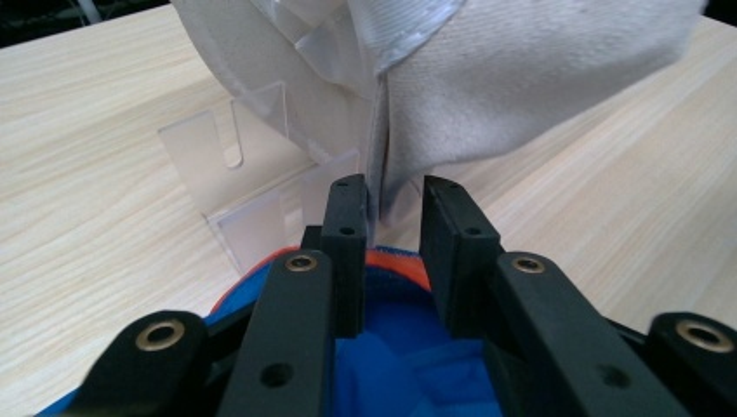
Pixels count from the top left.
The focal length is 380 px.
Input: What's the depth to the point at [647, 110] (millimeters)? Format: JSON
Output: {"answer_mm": 297}
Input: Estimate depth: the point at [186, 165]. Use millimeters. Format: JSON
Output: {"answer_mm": 189}
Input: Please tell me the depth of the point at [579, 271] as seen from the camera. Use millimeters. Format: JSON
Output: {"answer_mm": 206}
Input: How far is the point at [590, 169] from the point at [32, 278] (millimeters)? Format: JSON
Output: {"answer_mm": 337}
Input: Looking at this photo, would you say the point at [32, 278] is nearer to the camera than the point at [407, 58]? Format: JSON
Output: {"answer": false}
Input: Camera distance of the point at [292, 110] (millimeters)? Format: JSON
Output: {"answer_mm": 194}
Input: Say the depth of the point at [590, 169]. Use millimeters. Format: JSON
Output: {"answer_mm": 255}
